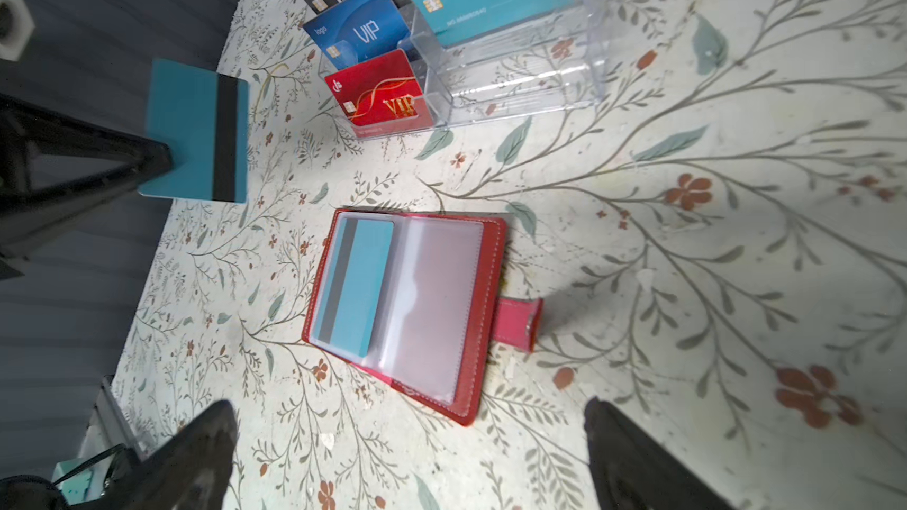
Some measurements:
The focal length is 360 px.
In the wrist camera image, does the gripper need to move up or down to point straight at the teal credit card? up
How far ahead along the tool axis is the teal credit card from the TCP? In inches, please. 6.1
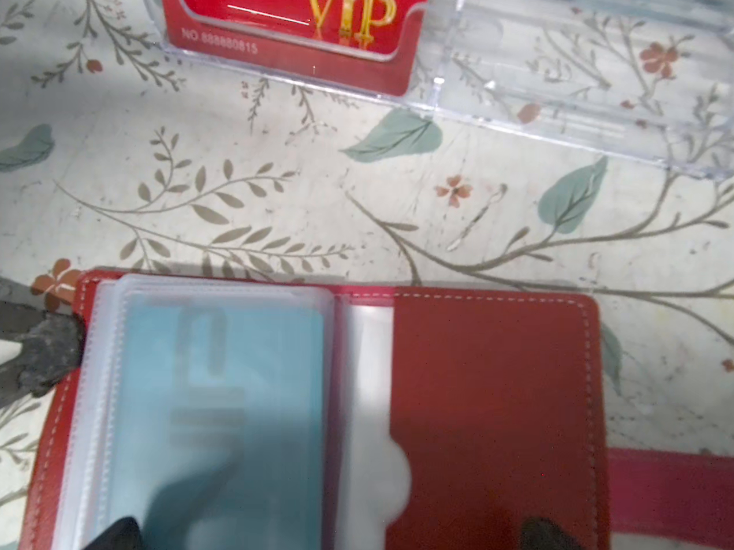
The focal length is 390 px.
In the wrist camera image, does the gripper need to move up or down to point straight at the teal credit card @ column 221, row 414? up
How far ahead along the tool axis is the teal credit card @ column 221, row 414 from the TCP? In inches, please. 0.7
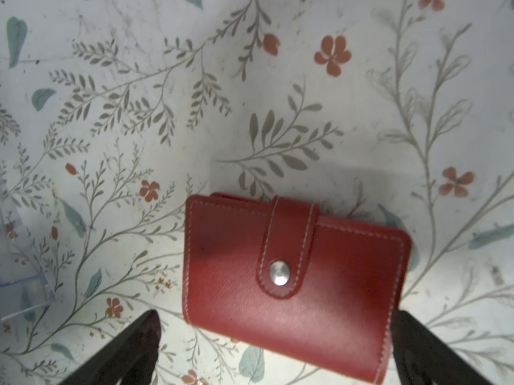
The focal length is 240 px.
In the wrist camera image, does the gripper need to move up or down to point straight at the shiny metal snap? up
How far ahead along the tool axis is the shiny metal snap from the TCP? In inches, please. 0.6
